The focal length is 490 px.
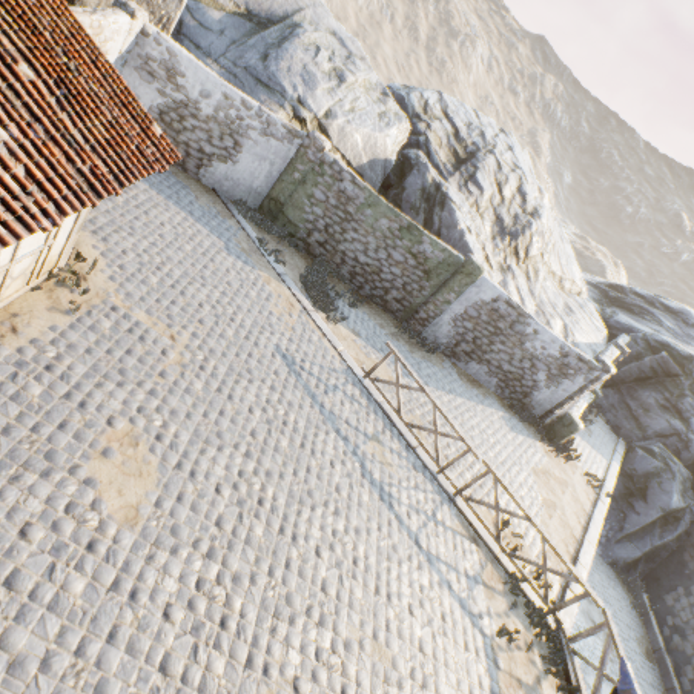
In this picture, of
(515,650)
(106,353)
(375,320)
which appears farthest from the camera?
(375,320)

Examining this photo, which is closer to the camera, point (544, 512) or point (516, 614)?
point (516, 614)

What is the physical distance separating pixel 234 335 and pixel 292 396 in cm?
189

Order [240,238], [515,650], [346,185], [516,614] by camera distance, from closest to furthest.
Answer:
1. [515,650]
2. [516,614]
3. [240,238]
4. [346,185]

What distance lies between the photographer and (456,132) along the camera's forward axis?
77.3 ft

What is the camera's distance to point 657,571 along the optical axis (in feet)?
74.2

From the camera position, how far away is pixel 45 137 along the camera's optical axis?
525cm

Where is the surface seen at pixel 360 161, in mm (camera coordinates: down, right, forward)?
(-6627, 420, 17281)

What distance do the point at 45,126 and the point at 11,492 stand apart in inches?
174

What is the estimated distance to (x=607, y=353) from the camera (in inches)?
824

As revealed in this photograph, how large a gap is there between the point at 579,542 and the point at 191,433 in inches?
467

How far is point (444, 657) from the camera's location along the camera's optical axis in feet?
28.6

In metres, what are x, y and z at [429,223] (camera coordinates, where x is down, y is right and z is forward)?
(-4.53, 2.92, 17.97)

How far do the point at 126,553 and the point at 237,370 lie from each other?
4400mm

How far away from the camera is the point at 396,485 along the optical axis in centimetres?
1102

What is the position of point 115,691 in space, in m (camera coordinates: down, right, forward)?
(3.70, -2.51, 5.31)

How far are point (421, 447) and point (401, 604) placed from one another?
14.2ft

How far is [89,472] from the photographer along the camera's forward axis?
21.7 feet

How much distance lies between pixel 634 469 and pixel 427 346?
12519 millimetres

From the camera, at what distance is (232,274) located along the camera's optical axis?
12.5 metres

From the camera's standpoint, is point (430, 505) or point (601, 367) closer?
point (430, 505)

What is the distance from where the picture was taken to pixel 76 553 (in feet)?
19.3

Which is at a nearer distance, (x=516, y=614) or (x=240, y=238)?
(x=516, y=614)
